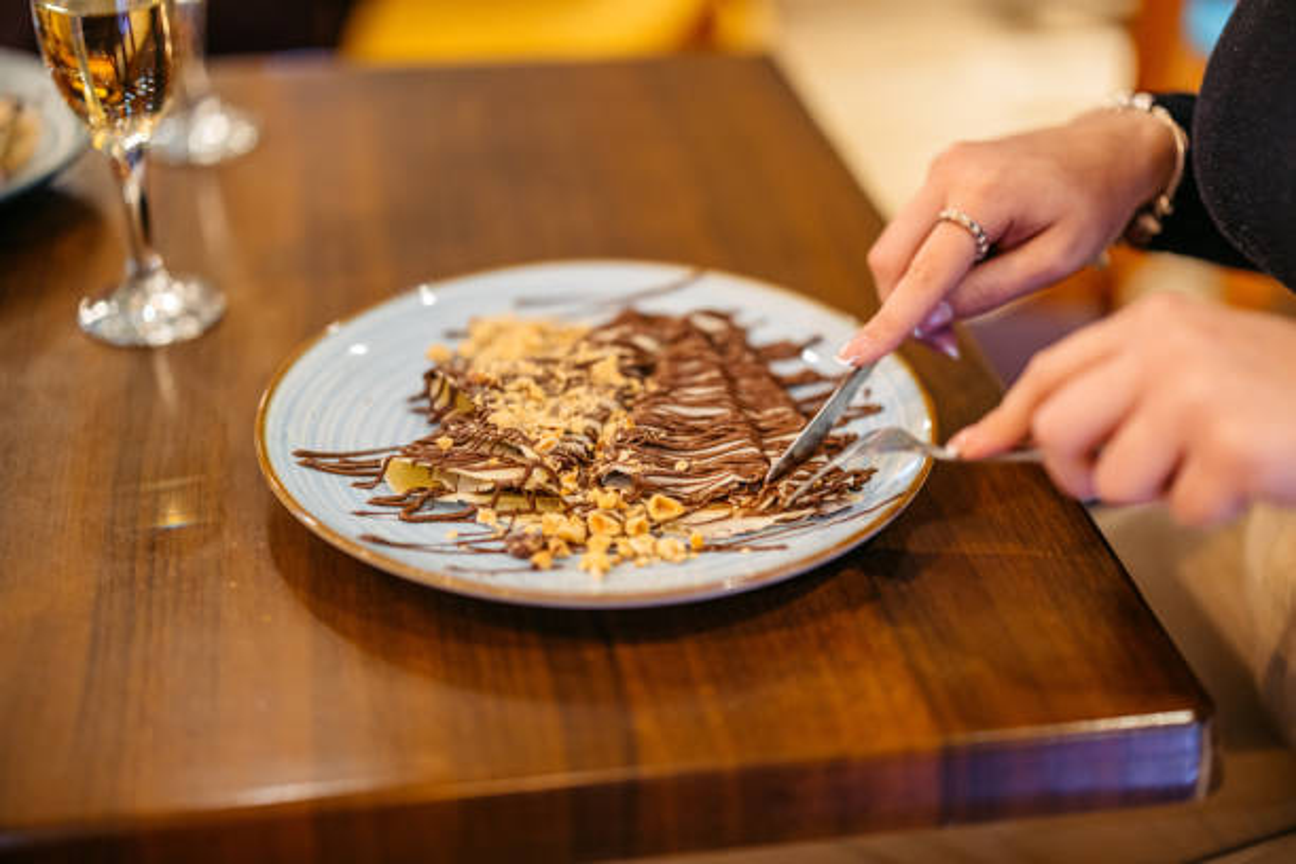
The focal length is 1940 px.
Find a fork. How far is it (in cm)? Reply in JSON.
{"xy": [903, 445], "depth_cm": 70.5}
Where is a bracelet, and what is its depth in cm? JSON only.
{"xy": [1161, 202], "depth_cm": 84.7}
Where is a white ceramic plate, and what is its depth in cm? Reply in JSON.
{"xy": [390, 369], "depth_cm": 77.2}
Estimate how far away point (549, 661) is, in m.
0.649
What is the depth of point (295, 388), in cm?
74.3
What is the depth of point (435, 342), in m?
0.793
